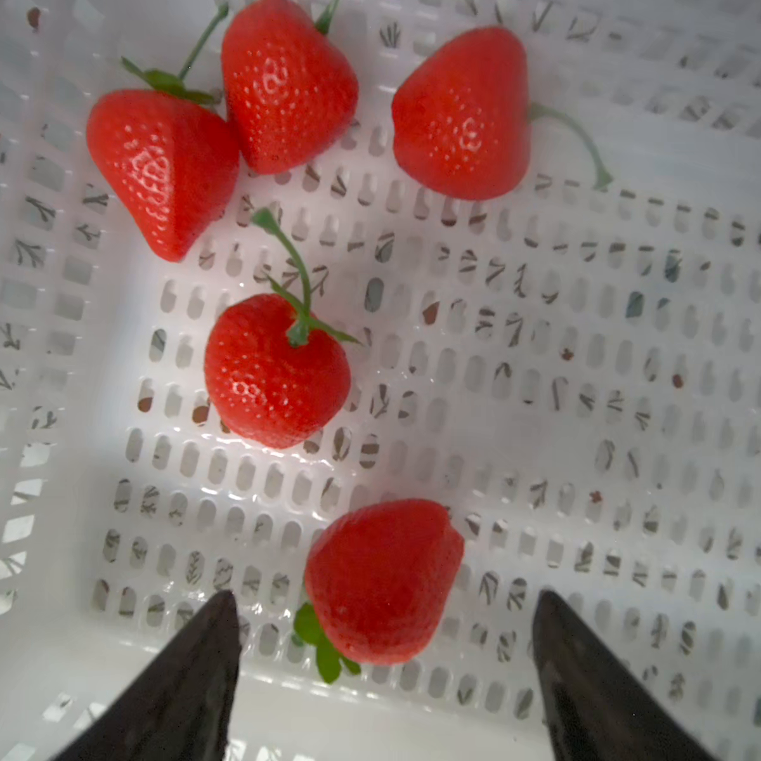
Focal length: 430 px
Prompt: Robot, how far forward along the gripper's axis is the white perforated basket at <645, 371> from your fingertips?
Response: 0.064 meters

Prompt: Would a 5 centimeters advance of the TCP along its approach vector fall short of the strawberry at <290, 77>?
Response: yep

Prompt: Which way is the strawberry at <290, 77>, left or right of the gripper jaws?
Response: left

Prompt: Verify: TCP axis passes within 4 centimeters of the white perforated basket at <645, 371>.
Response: nope

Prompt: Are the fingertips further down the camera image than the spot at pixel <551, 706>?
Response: nope

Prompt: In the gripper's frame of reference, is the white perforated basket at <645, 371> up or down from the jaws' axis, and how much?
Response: 0.026 meters up

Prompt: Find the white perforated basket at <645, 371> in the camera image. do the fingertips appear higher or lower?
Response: lower

